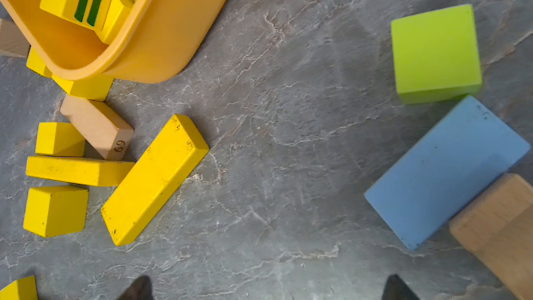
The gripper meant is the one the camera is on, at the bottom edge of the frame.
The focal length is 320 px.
**How should I move, left or right, to get my gripper in line with the wide yellow block seen at [177, 150]?
Options: right | left**
left

**lateral delta fingertips to the small yellow cube seen at [18, 295]
Options: left 20.5 centimeters | right 20.5 centimeters**
left 20.5 centimeters

**How far should I advance the hand so its fingertips are level with the wide yellow block seen at [177, 150]?
Options: 19.6 centimeters | 35.1 centimeters | 10.9 centimeters**
10.9 centimeters

**From the tips of the fingers, how far forward along the approach axis is the small yellow cube seen at [18, 295]?
Options: 19.1 centimeters | 11.1 centimeters | 32.8 centimeters | 56.3 centimeters**
11.1 centimeters

